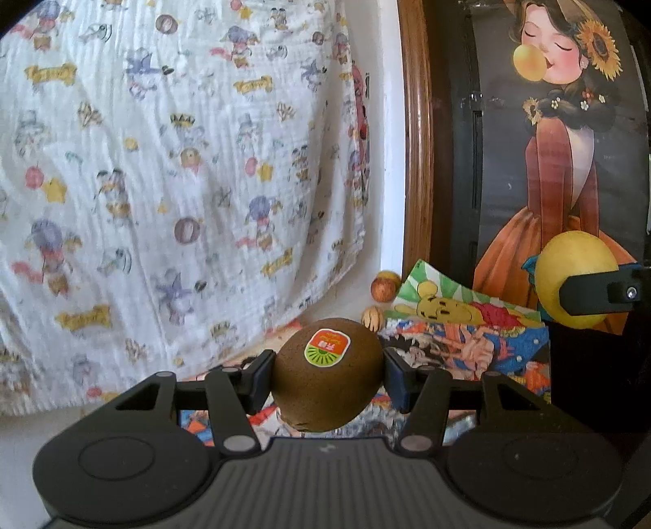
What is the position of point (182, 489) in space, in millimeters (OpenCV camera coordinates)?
(-28, 39, 42)

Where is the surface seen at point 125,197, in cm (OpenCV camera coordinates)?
(-23.3, -9.7, 28.0)

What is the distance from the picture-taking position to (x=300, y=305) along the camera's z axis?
1.887ft

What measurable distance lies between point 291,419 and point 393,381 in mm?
49

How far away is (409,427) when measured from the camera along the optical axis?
66 millimetres

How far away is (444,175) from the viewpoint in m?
0.839

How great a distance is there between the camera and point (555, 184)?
2.241 feet

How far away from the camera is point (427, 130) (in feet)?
2.216

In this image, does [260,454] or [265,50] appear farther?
[265,50]

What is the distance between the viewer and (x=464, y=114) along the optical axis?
2.582 ft

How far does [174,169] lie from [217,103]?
0.379ft

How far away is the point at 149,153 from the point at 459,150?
2.887 ft

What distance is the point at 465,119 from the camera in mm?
791

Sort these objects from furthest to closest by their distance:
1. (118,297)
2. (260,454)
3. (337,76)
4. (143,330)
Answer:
(337,76), (143,330), (118,297), (260,454)

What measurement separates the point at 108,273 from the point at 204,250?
0.440ft

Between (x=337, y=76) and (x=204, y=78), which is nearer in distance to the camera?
(x=204, y=78)

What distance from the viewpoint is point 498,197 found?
2.648ft

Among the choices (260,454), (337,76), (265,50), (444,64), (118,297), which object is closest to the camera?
(260,454)

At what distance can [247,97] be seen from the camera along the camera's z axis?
0.376m

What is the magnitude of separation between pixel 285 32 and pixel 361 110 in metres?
0.300

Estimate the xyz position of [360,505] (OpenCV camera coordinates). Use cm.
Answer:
(0.6, 3.9, 4.2)

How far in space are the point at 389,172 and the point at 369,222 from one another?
0.157 meters
